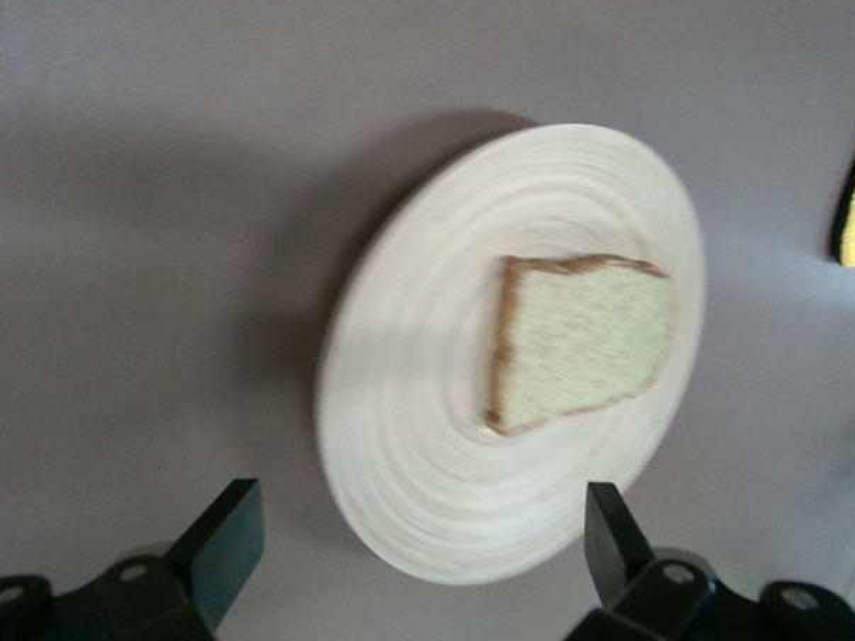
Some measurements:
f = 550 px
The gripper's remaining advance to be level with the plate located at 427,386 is 0.167 metres.
